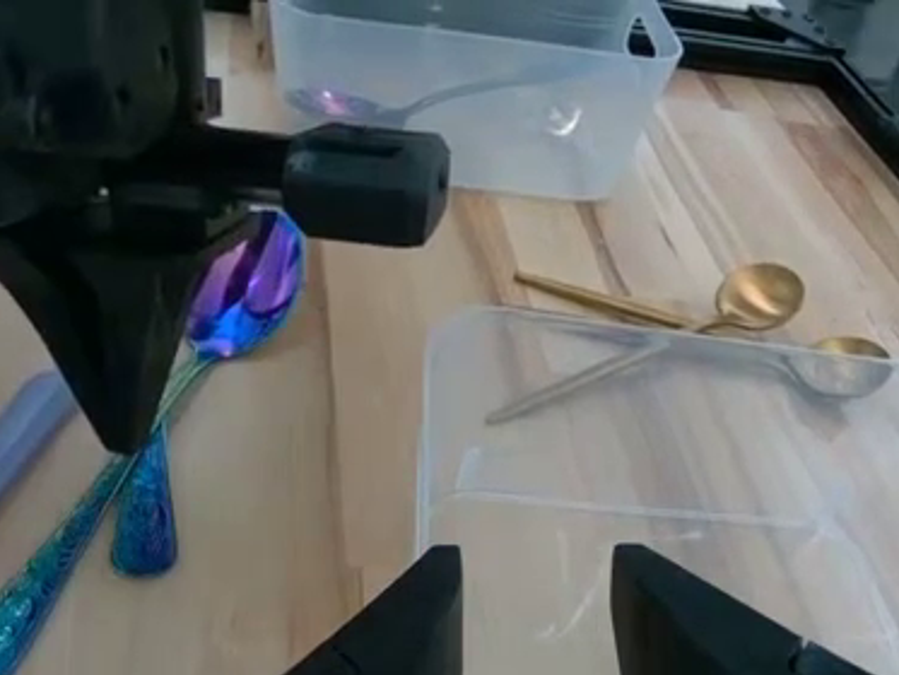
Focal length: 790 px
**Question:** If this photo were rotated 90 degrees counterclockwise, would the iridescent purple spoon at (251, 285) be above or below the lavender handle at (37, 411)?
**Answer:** Above

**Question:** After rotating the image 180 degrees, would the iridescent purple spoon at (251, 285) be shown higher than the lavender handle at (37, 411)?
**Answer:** No

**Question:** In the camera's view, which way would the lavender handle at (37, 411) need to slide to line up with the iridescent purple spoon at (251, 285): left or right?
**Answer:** Right

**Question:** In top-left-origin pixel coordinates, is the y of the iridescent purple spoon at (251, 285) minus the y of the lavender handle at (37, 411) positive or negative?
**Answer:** Negative

